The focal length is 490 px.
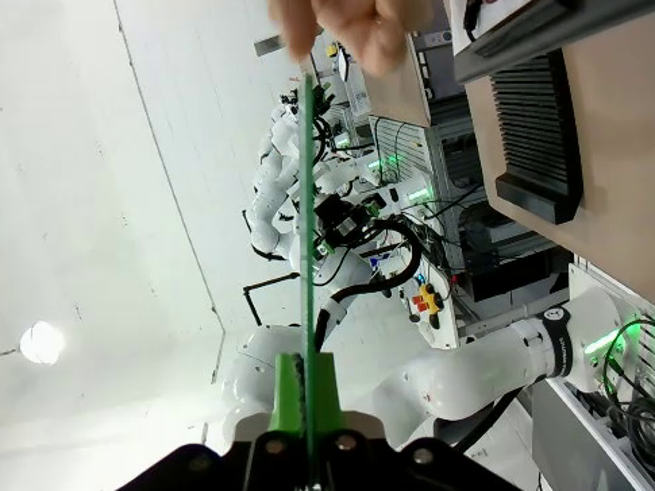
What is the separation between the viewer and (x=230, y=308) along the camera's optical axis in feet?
18.737

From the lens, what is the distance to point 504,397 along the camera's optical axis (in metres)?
0.803

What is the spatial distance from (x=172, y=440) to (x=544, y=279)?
128.61 inches

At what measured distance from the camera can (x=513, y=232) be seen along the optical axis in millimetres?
2003

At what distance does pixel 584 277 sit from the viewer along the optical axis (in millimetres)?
844

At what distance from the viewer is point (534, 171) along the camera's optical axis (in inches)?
25.15

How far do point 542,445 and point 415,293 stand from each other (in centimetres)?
134.7

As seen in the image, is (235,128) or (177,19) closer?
(177,19)

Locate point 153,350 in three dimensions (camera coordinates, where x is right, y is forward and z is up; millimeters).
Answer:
(-2125, 5613, -1291)

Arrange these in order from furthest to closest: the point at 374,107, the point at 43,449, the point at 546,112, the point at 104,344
the point at 104,344 > the point at 43,449 > the point at 374,107 > the point at 546,112

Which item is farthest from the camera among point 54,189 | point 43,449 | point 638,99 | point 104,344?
point 104,344

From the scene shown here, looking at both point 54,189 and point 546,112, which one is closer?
point 546,112

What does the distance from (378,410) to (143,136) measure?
4.686 metres

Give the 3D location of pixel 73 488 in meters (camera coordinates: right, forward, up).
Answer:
(-2.114, 3.361, -2.081)

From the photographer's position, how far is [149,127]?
15.553ft

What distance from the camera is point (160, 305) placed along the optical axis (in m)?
5.467

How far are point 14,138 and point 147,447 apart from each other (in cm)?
348.4

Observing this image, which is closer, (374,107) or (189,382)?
(374,107)

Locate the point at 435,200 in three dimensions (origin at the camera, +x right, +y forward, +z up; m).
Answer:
(0.411, 1.815, 0.171)

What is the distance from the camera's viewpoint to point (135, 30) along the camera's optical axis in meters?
4.345

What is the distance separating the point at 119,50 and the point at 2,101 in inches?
55.75

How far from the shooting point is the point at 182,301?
552.5cm

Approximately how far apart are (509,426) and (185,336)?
13.139ft
